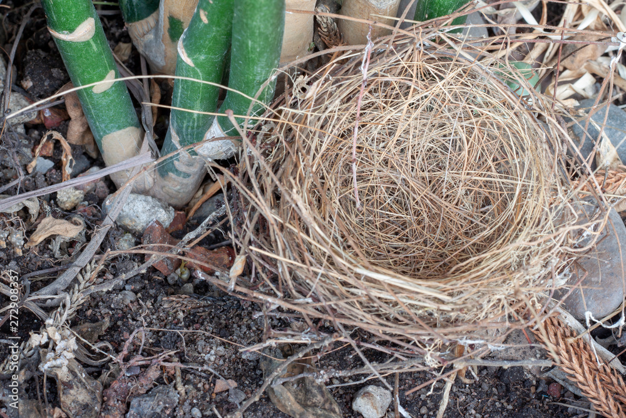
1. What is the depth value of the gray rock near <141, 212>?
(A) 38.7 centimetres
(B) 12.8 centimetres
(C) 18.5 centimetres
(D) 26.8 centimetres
C
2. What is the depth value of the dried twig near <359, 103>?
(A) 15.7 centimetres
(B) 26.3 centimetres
A
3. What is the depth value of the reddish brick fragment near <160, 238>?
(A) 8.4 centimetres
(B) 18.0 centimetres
B
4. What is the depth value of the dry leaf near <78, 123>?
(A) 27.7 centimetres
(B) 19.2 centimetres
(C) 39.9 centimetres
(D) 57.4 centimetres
B
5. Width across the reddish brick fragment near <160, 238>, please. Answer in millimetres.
11 millimetres.
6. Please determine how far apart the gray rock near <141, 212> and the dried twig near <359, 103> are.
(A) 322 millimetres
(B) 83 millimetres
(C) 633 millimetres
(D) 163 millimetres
B
